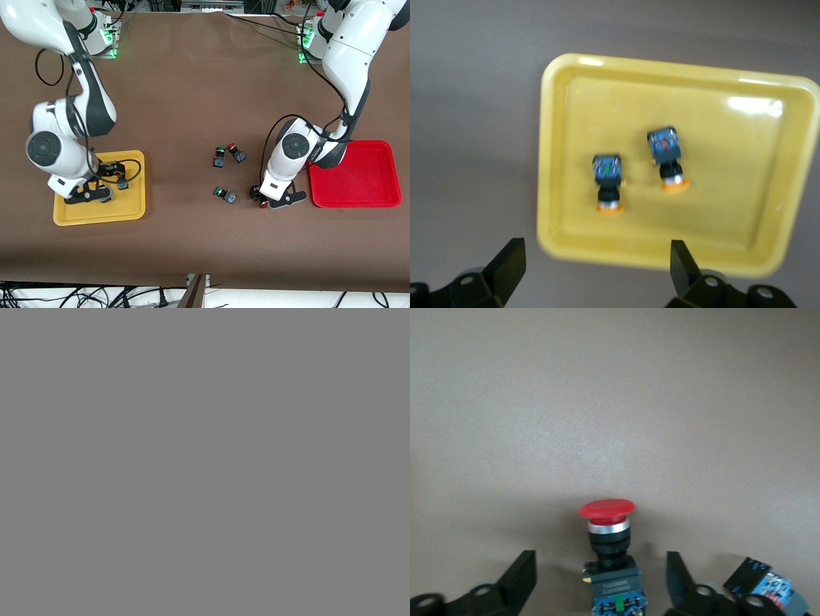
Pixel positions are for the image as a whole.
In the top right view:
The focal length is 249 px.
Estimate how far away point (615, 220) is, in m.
0.354
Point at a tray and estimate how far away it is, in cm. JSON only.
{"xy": [564, 128], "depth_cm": 32.5}
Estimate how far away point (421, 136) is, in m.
0.333
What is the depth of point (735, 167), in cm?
33.3
